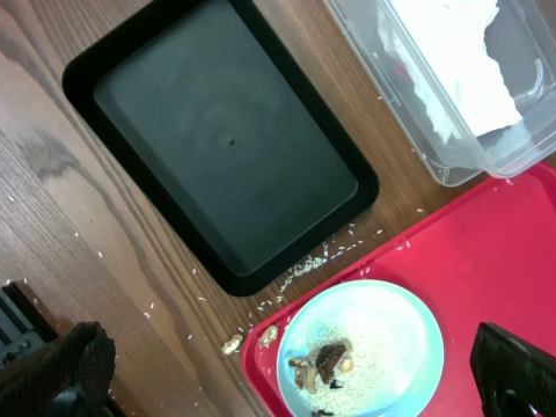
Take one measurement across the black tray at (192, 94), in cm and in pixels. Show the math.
True span ~ 20.6 cm
Opposite edges: (144, 191), (301, 73)
Apparent span = sqrt((301 - 144)**2 + (191 - 73)**2) = 196 px
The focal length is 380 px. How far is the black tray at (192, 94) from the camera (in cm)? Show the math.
Distance from the camera = focal length * true span / apparent span = 380 * 20.6 / 196 = 39.9 cm
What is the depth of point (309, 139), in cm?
40.3
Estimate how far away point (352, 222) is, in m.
0.416
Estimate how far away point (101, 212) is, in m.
0.391
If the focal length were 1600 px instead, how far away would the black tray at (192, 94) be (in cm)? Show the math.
Distance from the camera = focal length * true span / apparent span = 1600 * 20.6 / 196 = 168.2 cm
